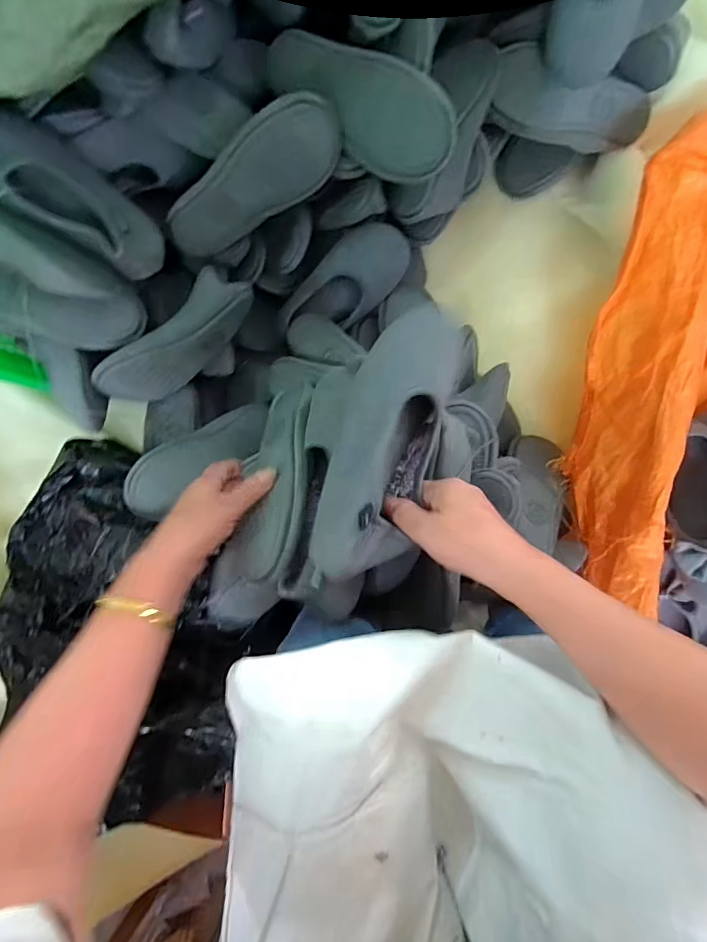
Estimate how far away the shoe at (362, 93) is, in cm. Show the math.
Edges: (285, 31), (445, 163)
Physical size across the view ≈ 24.8 cm
Size in the image = √((445 − 285)² + (163 − 31)²) = 207 px
Focal length ≈ 440 px
Distance from the camera = focal length × physical size / size in the image = 440 × 24.8 / 207 = 52.7 cm
